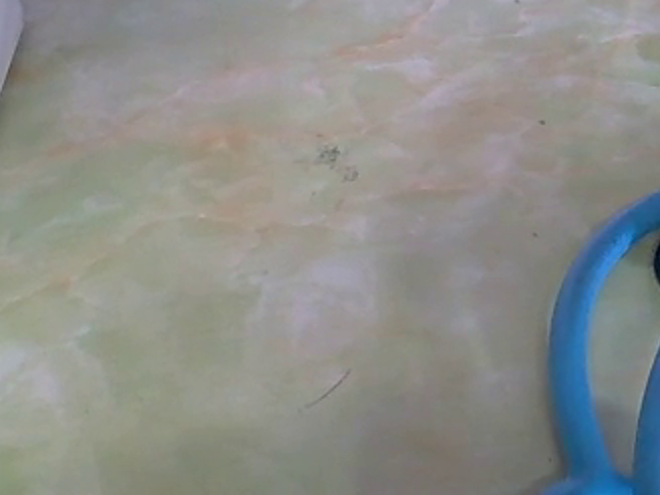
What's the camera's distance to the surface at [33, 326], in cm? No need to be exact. Maybe 21 cm.
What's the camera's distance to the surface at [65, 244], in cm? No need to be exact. Maybe 23 cm.
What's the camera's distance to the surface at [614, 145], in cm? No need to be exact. Maybe 23 cm.
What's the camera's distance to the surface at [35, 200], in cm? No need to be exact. Maybe 24 cm.
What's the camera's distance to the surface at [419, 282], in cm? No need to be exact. Maybe 20 cm.
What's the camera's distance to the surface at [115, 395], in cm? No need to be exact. Maybe 19 cm.
